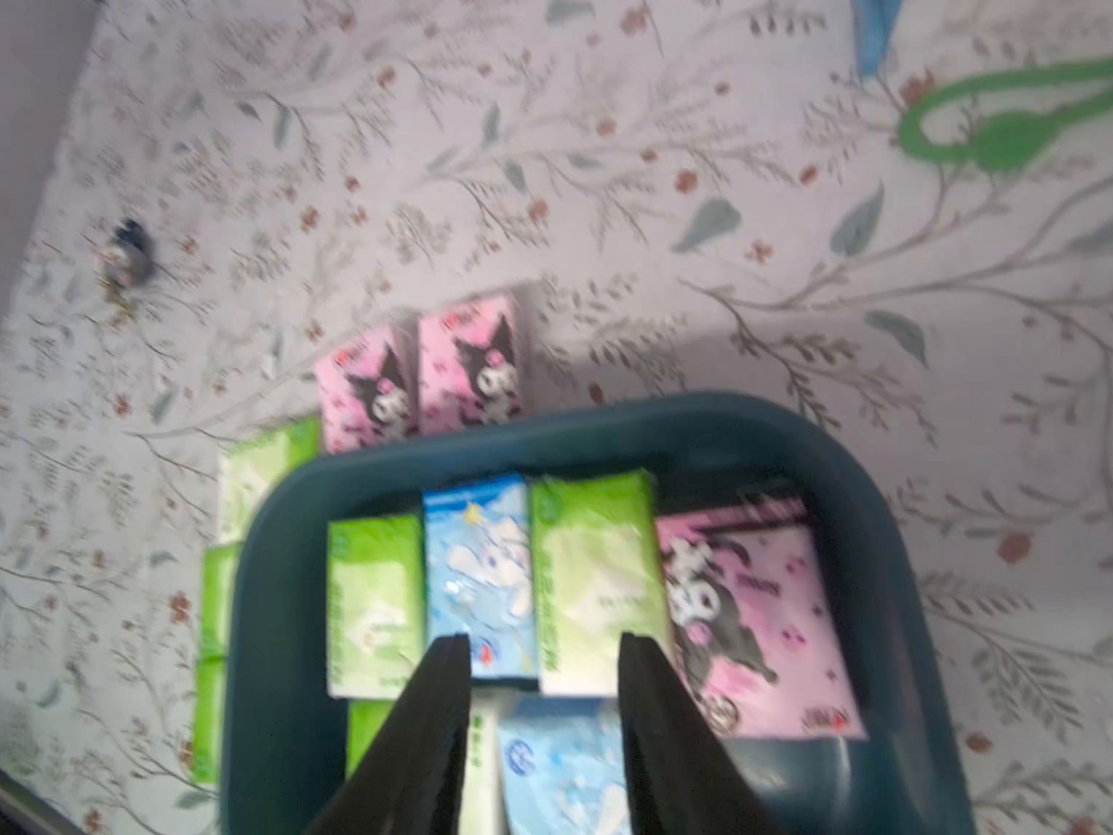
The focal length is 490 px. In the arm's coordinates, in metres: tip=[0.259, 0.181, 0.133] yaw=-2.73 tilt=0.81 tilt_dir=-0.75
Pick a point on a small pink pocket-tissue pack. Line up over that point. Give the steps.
Small pink pocket-tissue pack: pixel (760, 663)
Spot straight below the gripper: (641, 605)
Gap right in the picture: about 0.037 m
Gap up in the picture: about -0.014 m
Picture right, in the arm's axes = (cos(yaw), sin(yaw)) = (cos(-2.73), sin(-2.73)) = (-0.916, -0.400)
Picture up, in the arm's axes = (-sin(yaw), cos(yaw)) = (0.400, -0.916)
Move = gap right * picture right + gap up * picture up = 0.037 * (-0.916, -0.400) + (-0.014) * (0.400, -0.916) = (-0.039, -0.002) m
Goal = tip + move = (0.259, 0.181) + (-0.039, -0.002) = (0.220, 0.179) m
Distance to move = sqrt((-0.039)^2 + (-0.002)^2) = 0.039 m
Lined up to begin with (within 0.02 m)? 0.039 >= 0.02, so no
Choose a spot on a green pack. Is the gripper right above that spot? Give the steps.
Green pack: pixel (599, 574)
Spot straight below the gripper: (641, 605)
Gap right in the picture: about -0.015 m
Gap up in the picture: about 0.009 m
Picture right, in the arm's axes = (cos(yaw), sin(yaw)) = (cos(-2.73), sin(-2.73)) = (-0.916, -0.400)
Picture up, in the arm's axes = (-sin(yaw), cos(yaw)) = (0.400, -0.916)
Move = gap right * picture right + gap up * picture up = -0.015 * (-0.916, -0.400) + 0.009 * (0.400, -0.916) = (0.017, -0.002) m
Goal = tip + move = (0.259, 0.181) + (0.017, -0.002) = (0.276, 0.179) m
Distance to move = sqrt(0.017^2 + (-0.002)^2) = 0.017 m
Lined up (within 0.02 m)? 0.017 < 0.02, so yes
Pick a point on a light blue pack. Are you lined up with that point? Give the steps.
Light blue pack: pixel (477, 517)
Spot straight below the gripper: (641, 605)
Gap right in the picture: about -0.069 m
Gap up in the picture: about 0.029 m
Picture right, in the arm's axes = (cos(yaw), sin(yaw)) = (cos(-2.73), sin(-2.73)) = (-0.916, -0.400)
Picture up, in the arm's axes = (-sin(yaw), cos(yaw)) = (0.400, -0.916)
Move = gap right * picture right + gap up * picture up = -0.069 * (-0.916, -0.400) + 0.029 * (0.400, -0.916) = (0.075, 0.001) m
Goal = tip + move = (0.259, 0.181) + (0.075, 0.001) = (0.334, 0.182) m
Distance to move = sqrt(0.075^2 + 0.001^2) = 0.075 m
Lined up (within 0.02 m)? 0.075 >= 0.02, so no
